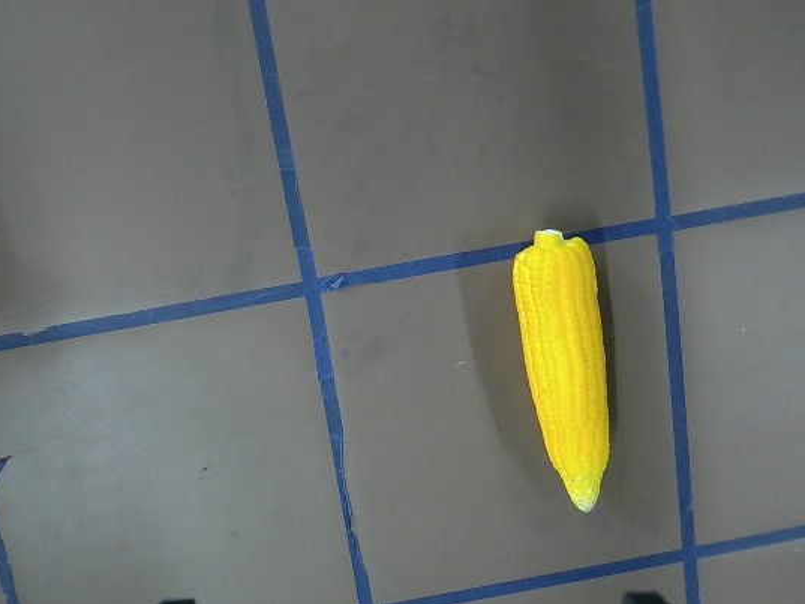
The corn is roughly 48 millimeters across.
End to end, the corn spans about 192 millimeters.
In this image, the depth of the corn is roughly 423 millimeters.
